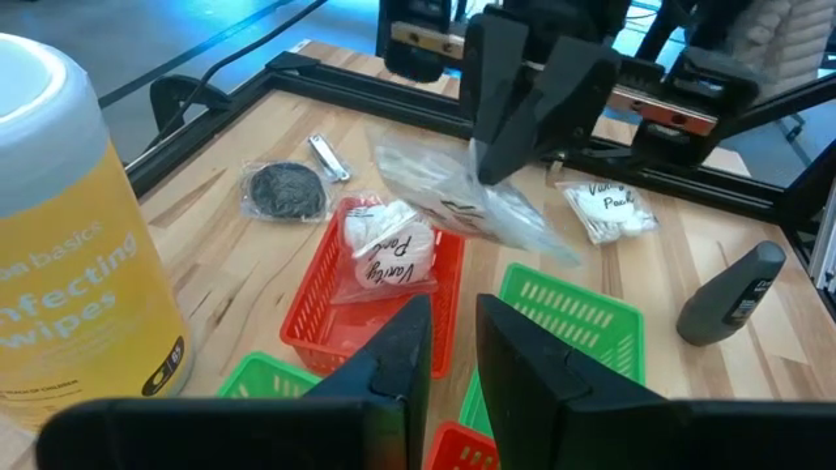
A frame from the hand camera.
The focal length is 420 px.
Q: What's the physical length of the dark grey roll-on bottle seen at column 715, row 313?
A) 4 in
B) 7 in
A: A
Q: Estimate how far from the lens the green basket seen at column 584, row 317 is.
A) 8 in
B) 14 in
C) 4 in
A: B
